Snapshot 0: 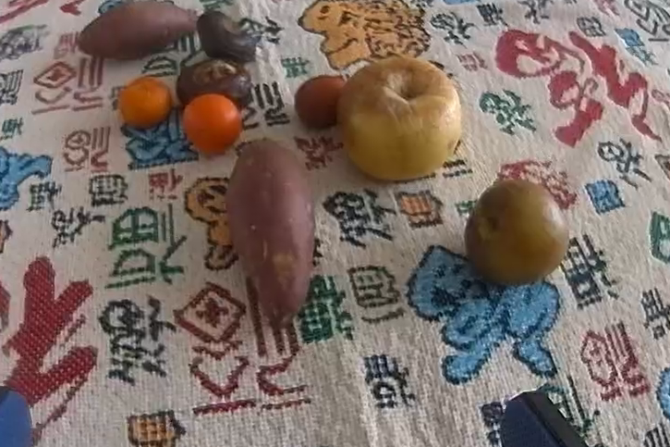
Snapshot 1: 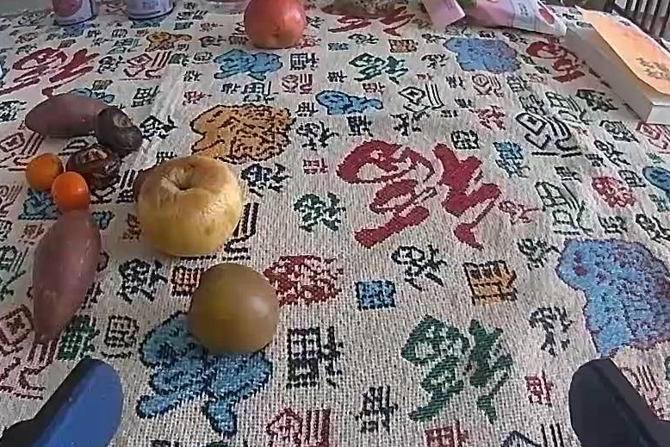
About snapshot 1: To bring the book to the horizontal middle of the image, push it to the left.
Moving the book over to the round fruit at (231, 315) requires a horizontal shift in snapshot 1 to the left.
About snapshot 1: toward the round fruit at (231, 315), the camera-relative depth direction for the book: closer
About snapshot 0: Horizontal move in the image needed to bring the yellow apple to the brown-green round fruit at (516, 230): right.
